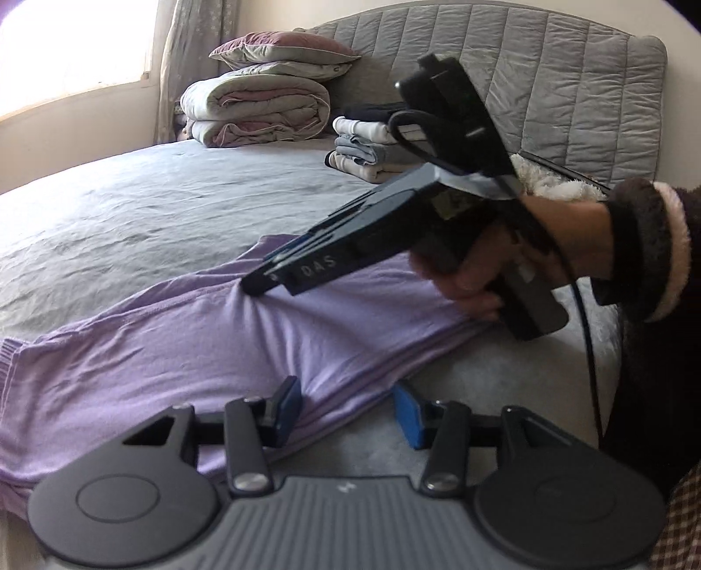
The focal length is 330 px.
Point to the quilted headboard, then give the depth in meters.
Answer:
[548,88], 0.636 meters

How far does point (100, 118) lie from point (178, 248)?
240.5 cm

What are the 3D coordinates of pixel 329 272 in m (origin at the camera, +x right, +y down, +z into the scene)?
(-0.009, -0.018, 0.163)

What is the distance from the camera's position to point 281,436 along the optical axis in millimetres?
102

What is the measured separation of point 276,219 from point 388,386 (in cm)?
27.4

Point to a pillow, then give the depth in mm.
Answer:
(286, 50), 901 mm

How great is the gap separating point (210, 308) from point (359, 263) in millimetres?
109

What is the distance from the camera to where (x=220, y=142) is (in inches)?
38.04

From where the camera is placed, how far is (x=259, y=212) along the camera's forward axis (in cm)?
39.7

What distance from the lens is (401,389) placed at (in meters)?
0.126

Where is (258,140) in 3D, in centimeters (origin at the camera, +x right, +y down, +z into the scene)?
(-31.2, -59.4, 102.3)

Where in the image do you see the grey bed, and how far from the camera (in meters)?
(154, 219), 0.364 meters

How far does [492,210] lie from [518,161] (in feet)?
2.117

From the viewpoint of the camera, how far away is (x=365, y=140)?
56.7 centimetres

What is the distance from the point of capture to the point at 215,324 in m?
0.190

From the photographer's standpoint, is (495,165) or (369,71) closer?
(495,165)

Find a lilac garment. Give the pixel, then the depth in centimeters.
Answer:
(175, 342), 17.0 centimeters

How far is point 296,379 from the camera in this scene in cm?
13.7

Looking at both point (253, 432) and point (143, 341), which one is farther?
point (143, 341)

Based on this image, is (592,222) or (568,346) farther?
(568,346)

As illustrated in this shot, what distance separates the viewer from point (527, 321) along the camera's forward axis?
18.9 cm
